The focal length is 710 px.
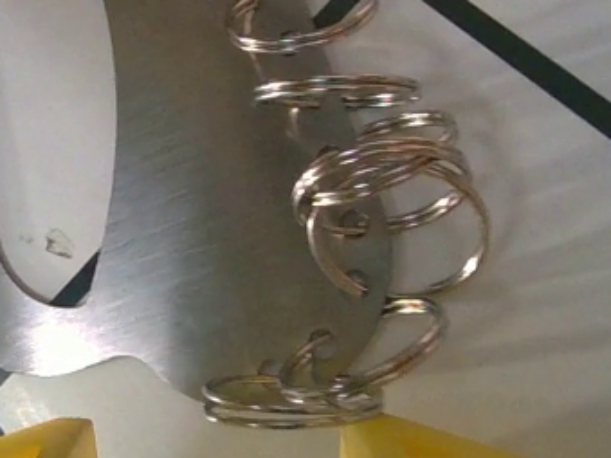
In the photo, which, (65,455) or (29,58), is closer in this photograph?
(65,455)

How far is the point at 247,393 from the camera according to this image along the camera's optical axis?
10.5 centimetres

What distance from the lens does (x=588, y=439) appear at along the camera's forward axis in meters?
0.095

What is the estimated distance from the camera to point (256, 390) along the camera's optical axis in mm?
105

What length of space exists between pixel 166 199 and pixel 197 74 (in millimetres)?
21

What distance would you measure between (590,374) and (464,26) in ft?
0.166

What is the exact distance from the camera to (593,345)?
9.7 centimetres

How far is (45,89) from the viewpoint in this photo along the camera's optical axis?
0.404 feet

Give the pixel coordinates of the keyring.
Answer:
(166, 110)

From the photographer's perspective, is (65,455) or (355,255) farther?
(355,255)

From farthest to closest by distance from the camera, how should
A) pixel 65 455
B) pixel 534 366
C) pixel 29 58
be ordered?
pixel 29 58 → pixel 534 366 → pixel 65 455

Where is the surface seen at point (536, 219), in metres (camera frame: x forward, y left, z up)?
(0.100, -0.030, 0.001)

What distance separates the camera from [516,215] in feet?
0.331

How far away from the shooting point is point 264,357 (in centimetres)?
10.5

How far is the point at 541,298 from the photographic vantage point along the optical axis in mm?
99

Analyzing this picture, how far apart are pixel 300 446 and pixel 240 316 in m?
0.020

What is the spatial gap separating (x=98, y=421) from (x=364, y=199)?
0.054 metres

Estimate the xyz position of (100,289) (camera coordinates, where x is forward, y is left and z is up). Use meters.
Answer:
(0.114, 0.034, -0.010)
